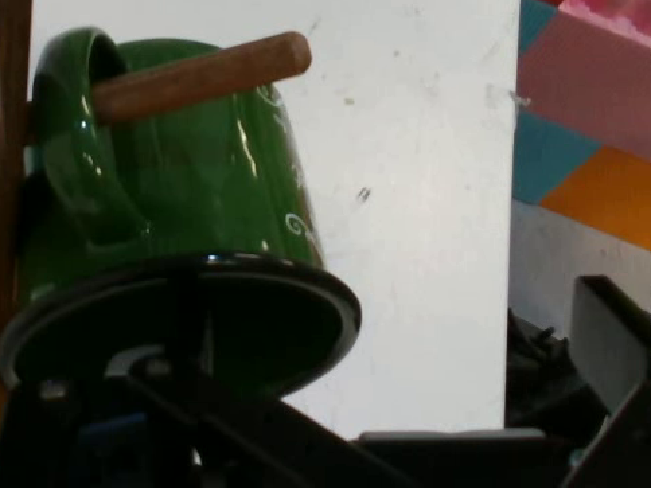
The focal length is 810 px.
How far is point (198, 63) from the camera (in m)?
0.167
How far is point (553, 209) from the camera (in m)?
1.188
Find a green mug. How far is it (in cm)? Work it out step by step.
Position in the image: (188, 195)
Edge pixels: (21, 205), (312, 216)
Span in pixels = √((312 − 21)² + (216 − 205)²) = 291 px
Actual span ≈ 7.2 cm
Depth = focal length × actual span / span in pixels = 810 × 7.2 / 291 = 20.0 cm
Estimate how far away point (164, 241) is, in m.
0.179
